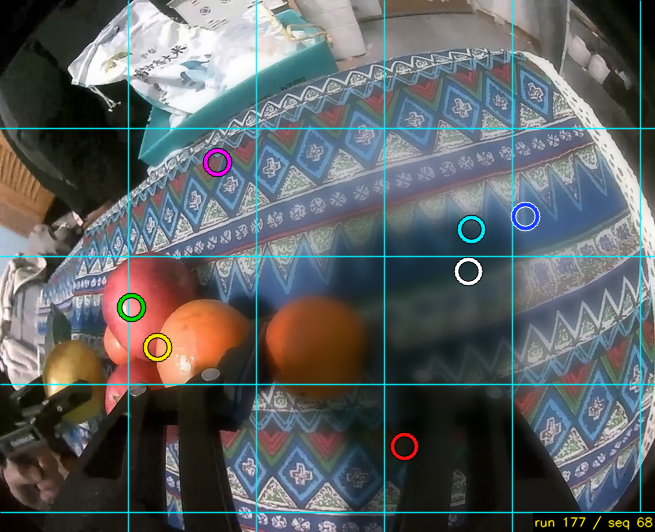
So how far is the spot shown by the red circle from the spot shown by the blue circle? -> ~13.9 cm
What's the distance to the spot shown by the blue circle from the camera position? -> ~10.3 cm
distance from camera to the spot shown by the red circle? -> ~9.9 cm
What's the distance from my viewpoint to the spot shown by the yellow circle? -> ~10.5 cm
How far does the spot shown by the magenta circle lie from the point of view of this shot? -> ~18.5 cm
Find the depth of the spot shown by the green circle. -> ~11.0 cm
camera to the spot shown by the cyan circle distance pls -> ~11.7 cm
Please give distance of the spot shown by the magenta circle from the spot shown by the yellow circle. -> ~14.9 cm
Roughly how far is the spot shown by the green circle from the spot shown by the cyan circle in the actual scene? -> ~19.0 cm
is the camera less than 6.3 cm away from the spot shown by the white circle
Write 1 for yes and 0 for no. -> 0
